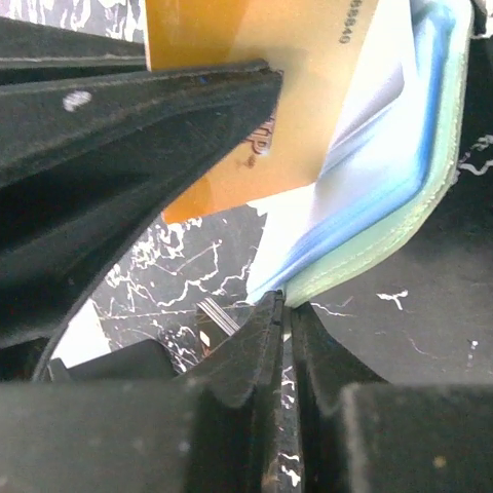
Hey, is the orange credit card near (305, 35) within 0.05 m of your fingertips right now?
No
